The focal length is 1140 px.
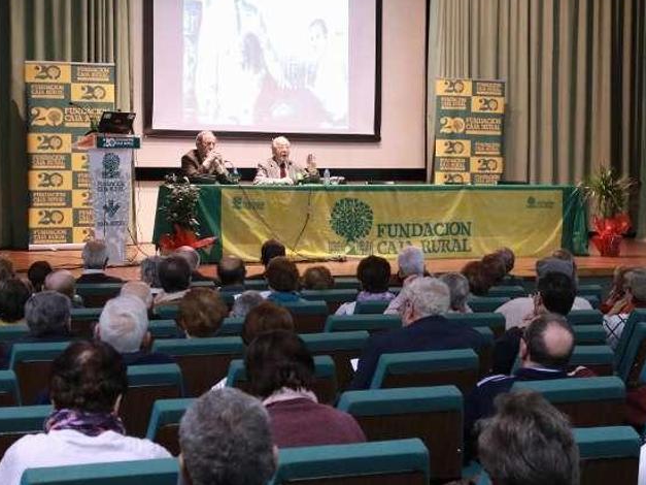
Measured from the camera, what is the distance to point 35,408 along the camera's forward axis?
2986 mm

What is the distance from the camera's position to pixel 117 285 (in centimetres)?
670

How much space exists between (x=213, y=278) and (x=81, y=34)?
484 cm

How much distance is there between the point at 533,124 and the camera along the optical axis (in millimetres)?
14705

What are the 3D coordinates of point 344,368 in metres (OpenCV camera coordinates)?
(0.09, 0.51, 4.58)

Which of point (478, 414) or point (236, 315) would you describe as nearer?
point (478, 414)

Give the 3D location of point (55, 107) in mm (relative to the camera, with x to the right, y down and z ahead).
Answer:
(-2780, -1396, 11819)

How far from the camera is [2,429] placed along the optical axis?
9.53 ft

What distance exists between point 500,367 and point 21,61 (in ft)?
29.7

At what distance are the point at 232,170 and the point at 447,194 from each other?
218 cm

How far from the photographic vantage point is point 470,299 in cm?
613

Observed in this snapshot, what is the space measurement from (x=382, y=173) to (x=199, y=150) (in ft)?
12.1

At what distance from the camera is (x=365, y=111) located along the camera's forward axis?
1424 centimetres

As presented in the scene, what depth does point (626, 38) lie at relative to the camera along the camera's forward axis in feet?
49.7

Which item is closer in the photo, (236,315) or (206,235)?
(236,315)

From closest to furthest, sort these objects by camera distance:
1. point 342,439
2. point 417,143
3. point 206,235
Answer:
point 342,439, point 206,235, point 417,143

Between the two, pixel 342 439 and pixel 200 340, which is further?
pixel 200 340

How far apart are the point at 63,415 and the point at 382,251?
828 centimetres

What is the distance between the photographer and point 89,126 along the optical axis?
1186 centimetres

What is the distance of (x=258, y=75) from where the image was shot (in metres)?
13.4

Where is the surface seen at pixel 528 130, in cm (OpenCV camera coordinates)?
(262, -143, 1470)

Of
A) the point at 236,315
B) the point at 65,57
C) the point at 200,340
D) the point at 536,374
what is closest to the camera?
the point at 536,374

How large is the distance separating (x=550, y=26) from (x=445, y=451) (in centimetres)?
1209
